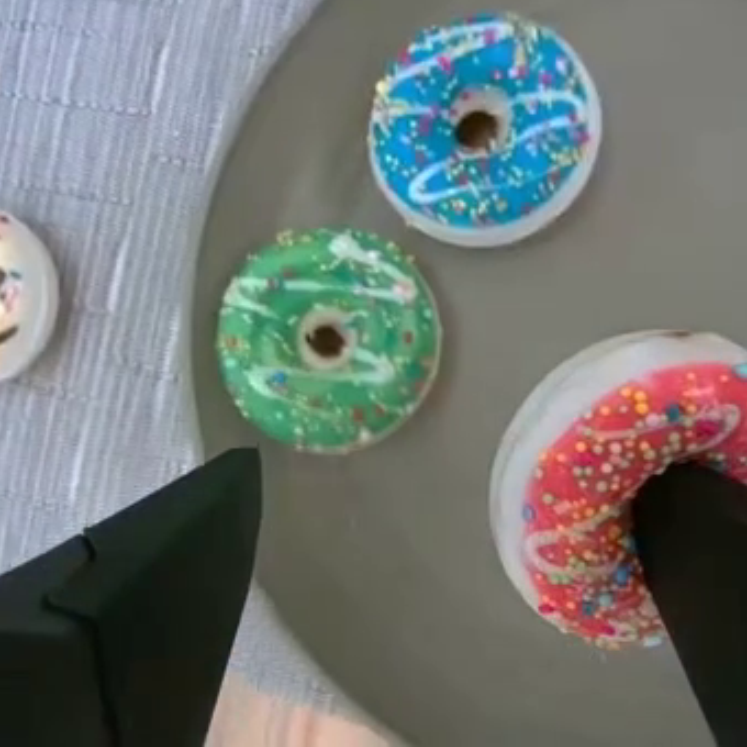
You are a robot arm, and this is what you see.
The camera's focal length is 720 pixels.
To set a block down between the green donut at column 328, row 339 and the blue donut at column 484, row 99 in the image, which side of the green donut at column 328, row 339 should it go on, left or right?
right
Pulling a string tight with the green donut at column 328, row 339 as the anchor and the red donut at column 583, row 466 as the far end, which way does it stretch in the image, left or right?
right
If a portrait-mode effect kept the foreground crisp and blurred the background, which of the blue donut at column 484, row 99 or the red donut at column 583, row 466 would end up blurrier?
the blue donut
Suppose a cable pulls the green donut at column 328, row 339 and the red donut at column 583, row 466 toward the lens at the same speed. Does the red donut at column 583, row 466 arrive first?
yes
